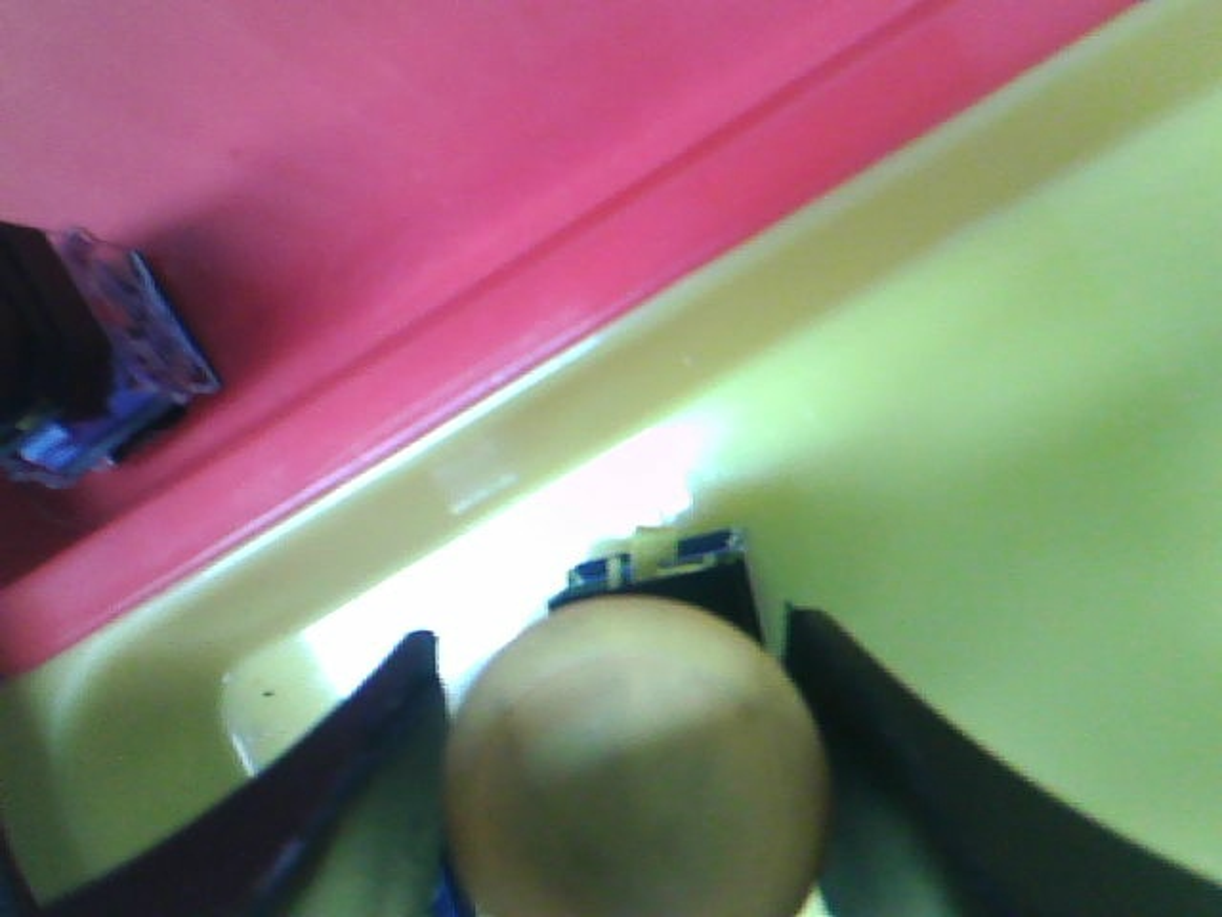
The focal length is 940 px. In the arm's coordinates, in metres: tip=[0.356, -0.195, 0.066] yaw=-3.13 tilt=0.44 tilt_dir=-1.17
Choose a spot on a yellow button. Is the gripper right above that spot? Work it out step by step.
Yellow button: at (642, 765)
Going straight down, the gripper lands at: (629, 694)
Error right in the image ≈ 0.006 m
Error up in the image ≈ -0.001 m
Image right, in the arm's axes = (cos(yaw), sin(yaw)) = (cos(-3.13), sin(-3.13)) = (-1.000, -0.012)
Image up, in the arm's axes = (-sin(yaw), cos(yaw)) = (0.012, -1.000)
Move = error right × image right + error up × image up = 0.006 × (-1.000, -0.012) + (-0.001) × (0.012, -1.000) = (-0.006, 0.001) m
New position = tip + move = (0.356, -0.195) + (-0.006, 0.001) = (0.350, -0.194) m
Distance to move = √((-0.006)² + 0.001²) = 0.006 m
Lined up (within 0.02 m)? 0.006 < 0.02, so yes
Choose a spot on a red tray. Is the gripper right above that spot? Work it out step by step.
Red tray: at (382, 172)
Going straight down, the gripper lands at: (629, 694)
Error right in the image ≈ -0.052 m
Error up in the image ≈ 0.085 m
Image right, in the arm's axes = (cos(yaw), sin(yaw)) = (cos(-3.13), sin(-3.13)) = (-1.000, -0.012)
Image up, in the arm's axes = (-sin(yaw), cos(yaw)) = (0.012, -1.000)
Move = error right × image right + error up × image up = -0.052 × (-1.000, -0.012) + 0.085 × (0.012, -1.000) = (0.053, -0.084) m
New position = tip + move = (0.356, -0.195) + (0.053, -0.084) = (0.409, -0.279) m
Distance to move = √(0.053² + (-0.084)²) = 0.099 m
Lined up (within 0.02 m)? 0.099 ≥ 0.02, so no
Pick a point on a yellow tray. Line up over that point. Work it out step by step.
Yellow tray: at (993, 383)
Going straight down, the gripper lands at: (629, 694)
Error right in the image ≈ 0.054 m
Error up in the image ≈ 0.041 m
Image right, in the arm's axes = (cos(yaw), sin(yaw)) = (cos(-3.13), sin(-3.13)) = (-1.000, -0.012)
Image up, in the arm's axes = (-sin(yaw), cos(yaw)) = (0.012, -1.000)
Move = error right × image right + error up × image up = 0.054 × (-1.000, -0.012) + 0.041 × (0.012, -1.000) = (-0.054, -0.042) m
New position = tip + move = (0.356, -0.195) + (-0.054, -0.042) = (0.302, -0.237) m
Distance to move = √((-0.054)² + (-0.042)²) = 0.068 m
Lined up before the move (within 0.02 m)? 0.068 ≥ 0.02, so no
